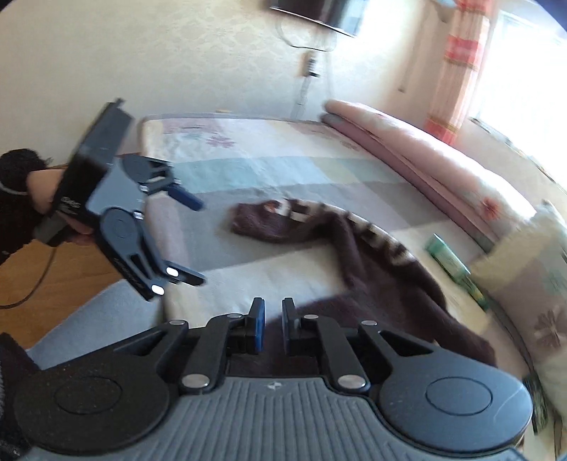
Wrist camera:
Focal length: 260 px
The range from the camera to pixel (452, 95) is 68.9 in.
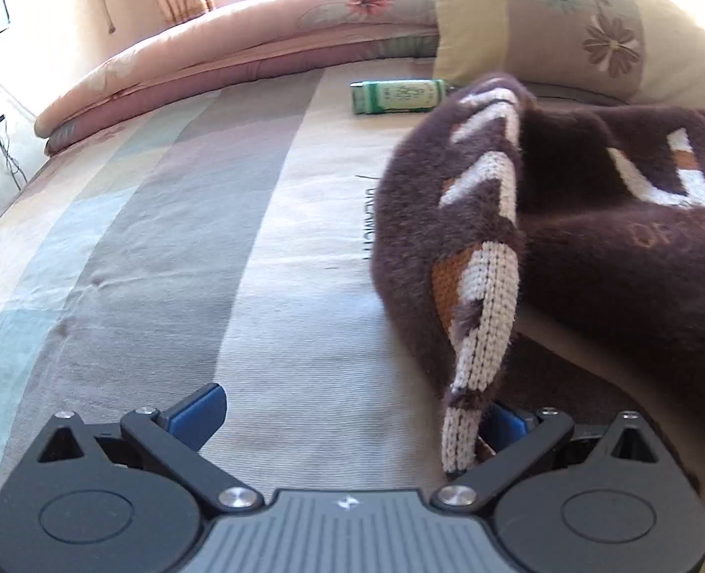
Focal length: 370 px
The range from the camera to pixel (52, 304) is 12.9 in.
